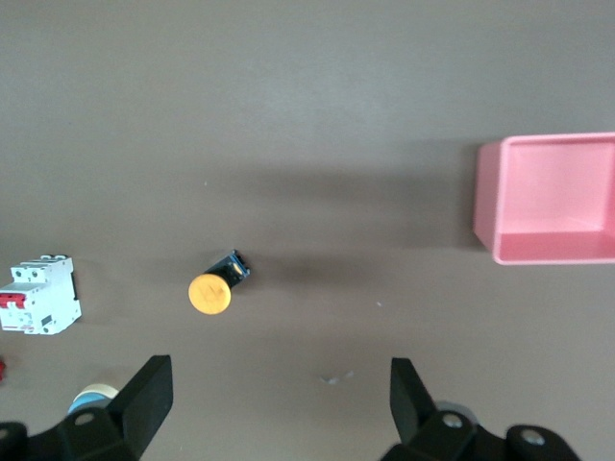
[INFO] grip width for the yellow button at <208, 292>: 0.038 m
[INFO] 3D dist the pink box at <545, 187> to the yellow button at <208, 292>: 0.346 m
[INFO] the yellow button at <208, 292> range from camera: 0.338 m
